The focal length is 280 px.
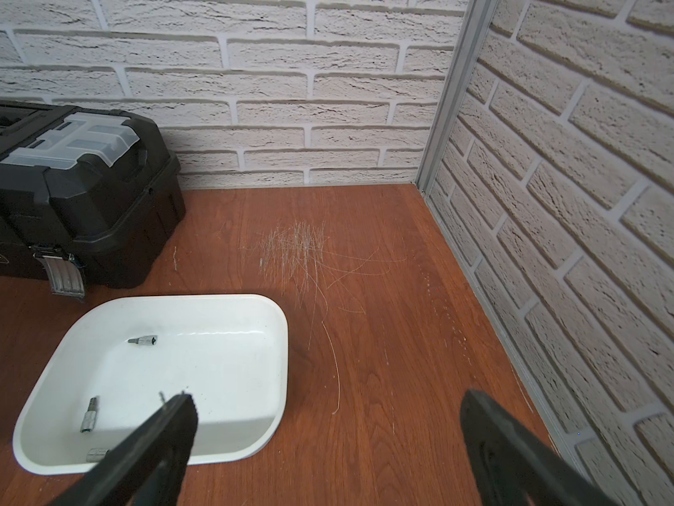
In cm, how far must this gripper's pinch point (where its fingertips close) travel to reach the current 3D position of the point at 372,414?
28.5

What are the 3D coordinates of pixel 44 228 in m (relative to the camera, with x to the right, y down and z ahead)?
(-0.349, -0.027, 0.327)

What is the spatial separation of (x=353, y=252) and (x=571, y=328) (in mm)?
319

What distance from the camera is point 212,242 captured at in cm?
50.1

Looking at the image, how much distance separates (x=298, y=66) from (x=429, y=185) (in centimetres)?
37.5

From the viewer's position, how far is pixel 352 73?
520 mm

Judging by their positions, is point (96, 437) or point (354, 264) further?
point (354, 264)

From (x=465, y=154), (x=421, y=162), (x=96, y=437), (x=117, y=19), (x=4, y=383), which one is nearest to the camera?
(x=96, y=437)

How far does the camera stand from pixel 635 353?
0.991 feet

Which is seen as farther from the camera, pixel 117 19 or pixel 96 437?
pixel 117 19

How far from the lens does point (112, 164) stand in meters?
0.349

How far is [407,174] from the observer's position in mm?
684

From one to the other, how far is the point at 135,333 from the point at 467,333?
463 millimetres

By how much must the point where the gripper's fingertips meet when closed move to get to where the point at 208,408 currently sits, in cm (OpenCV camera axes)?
(-14.8, 11.9, 23.2)

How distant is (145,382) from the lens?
0.338m

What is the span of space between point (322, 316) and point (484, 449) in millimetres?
347

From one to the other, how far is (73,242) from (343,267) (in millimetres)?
365

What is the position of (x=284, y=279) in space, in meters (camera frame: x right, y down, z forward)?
(-0.087, 0.040, 0.461)

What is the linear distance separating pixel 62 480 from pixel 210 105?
524 mm

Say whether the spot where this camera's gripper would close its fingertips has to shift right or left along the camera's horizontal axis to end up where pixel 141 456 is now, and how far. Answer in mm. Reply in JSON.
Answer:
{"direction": "left", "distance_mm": 46}

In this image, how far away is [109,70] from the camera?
45.5 cm

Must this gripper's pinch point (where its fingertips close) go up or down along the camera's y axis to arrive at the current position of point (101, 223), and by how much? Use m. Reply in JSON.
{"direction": "up", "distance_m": 0.083}

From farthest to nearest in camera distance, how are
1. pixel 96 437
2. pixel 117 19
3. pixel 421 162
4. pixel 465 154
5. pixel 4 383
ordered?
pixel 421 162, pixel 465 154, pixel 117 19, pixel 4 383, pixel 96 437

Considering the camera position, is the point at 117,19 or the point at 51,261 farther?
the point at 117,19

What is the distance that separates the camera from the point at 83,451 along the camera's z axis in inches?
11.37

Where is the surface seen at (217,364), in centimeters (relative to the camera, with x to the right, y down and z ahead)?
(-15.2, 13.3, 36.0)

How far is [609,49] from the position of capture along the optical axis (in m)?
0.303
